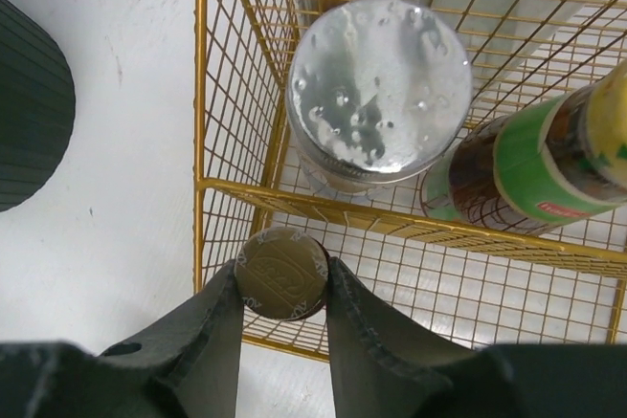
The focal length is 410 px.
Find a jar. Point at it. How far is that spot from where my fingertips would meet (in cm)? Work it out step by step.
Where the fingertips would meet: at (285, 266), depth ~ 14.9 cm
Jar: at (379, 75), depth ~ 12.4 cm
Forward = object depth - fingertip depth = 12.4 - 14.9 = -2.5 cm
Right of the fingertips ~ 2.9 cm
Down from the fingertips ~ -6.1 cm
Total distance = sqrt(forward**2 + right**2 + down**2) = sqrt((-2.5)**2 + 2.9**2 + (-6.1)**2) = 7.2 cm
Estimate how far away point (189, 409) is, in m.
0.06
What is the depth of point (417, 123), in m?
0.12
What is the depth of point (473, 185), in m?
0.16
